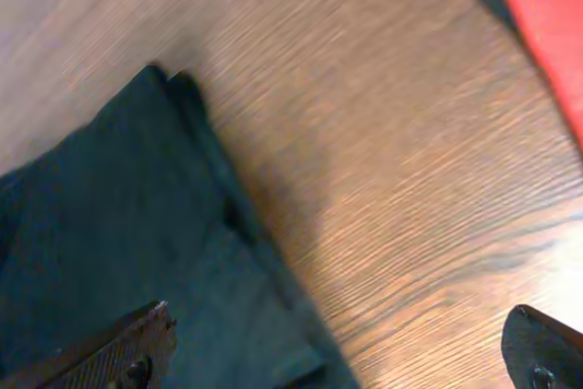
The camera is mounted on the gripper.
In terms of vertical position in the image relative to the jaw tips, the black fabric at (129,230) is further up.
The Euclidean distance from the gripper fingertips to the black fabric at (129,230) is 22.6 cm.
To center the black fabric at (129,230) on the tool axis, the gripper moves 15.5 cm left and 6.3 cm down.
